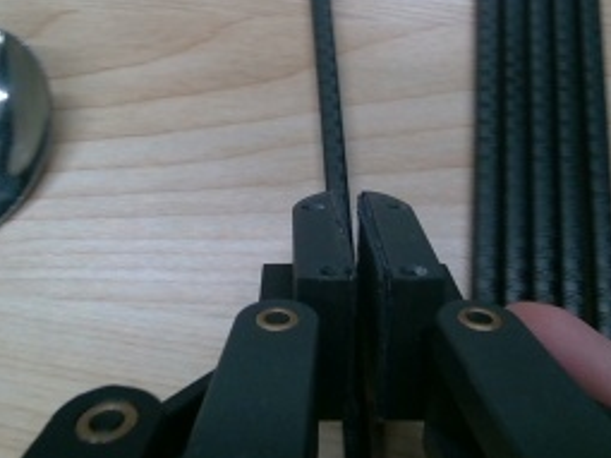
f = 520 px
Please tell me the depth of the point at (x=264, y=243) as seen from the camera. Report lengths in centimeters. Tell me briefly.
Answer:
Maybe 12.0 cm.
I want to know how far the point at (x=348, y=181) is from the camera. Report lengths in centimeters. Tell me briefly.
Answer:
Approximately 12.4 cm.
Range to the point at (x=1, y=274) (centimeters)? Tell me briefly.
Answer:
12.1 cm.
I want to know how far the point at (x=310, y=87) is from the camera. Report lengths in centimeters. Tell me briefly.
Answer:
Roughly 13.6 cm from the viewpoint.
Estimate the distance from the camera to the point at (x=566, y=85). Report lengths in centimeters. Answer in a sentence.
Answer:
It's about 12.6 cm away.
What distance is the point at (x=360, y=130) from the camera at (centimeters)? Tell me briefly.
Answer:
Close to 13.0 cm.
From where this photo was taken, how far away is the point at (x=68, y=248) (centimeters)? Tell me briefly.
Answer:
12.2 cm or so.
